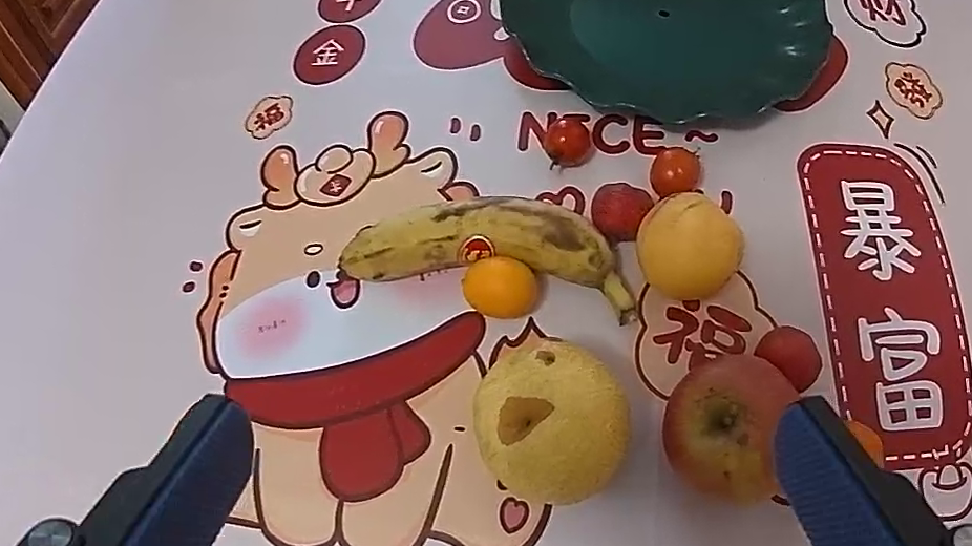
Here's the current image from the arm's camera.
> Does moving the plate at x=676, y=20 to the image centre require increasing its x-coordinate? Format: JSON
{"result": "no"}
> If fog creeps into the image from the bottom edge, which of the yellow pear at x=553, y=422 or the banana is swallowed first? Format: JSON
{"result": "the yellow pear"}
